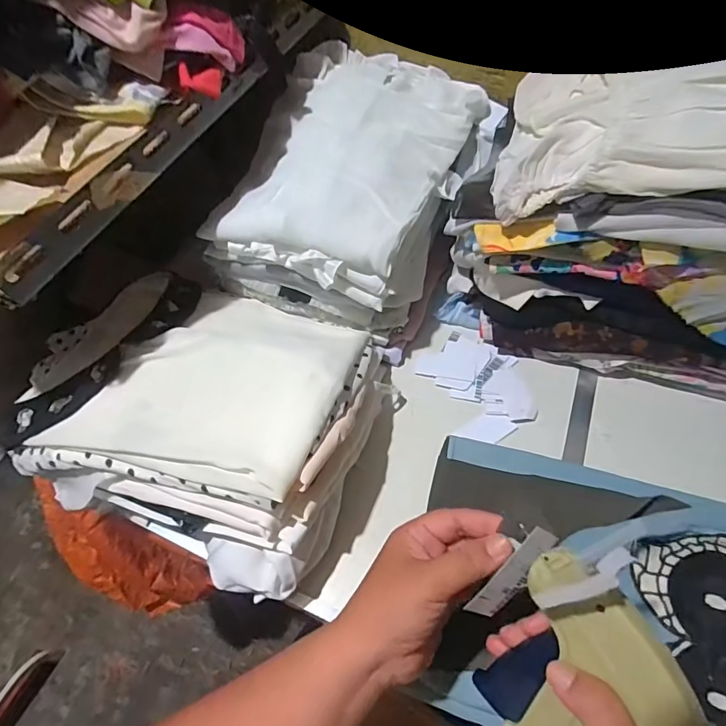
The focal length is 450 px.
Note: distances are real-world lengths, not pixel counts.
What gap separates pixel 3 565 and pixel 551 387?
4.601 feet

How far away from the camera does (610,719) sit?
23.0cm

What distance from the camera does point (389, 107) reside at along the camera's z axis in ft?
1.757

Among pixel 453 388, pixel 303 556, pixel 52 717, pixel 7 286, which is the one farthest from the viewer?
pixel 52 717

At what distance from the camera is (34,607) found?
1.124m

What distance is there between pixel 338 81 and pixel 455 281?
0.291 m

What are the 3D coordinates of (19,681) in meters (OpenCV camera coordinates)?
(-0.732, 0.679, 0.949)

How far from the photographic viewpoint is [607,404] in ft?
1.681

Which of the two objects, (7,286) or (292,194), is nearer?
(7,286)

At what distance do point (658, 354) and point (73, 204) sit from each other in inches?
22.72

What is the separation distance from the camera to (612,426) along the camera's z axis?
0.496 metres

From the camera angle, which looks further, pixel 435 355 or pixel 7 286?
pixel 435 355

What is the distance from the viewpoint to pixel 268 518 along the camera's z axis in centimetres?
35.3

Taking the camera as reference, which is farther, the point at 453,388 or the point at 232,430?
the point at 453,388

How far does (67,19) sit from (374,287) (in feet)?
1.133

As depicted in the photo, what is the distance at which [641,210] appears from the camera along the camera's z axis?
383 millimetres

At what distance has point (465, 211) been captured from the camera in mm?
477

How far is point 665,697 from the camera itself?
231 mm

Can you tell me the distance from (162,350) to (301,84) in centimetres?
38.5

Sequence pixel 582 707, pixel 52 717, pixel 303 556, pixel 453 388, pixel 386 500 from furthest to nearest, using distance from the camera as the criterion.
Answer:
1. pixel 52 717
2. pixel 453 388
3. pixel 386 500
4. pixel 303 556
5. pixel 582 707

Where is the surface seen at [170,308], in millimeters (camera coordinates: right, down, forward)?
(-215, -61, 497)

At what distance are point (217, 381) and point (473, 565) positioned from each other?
0.256 m

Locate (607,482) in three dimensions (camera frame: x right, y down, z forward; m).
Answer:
(0.248, 0.121, 0.451)
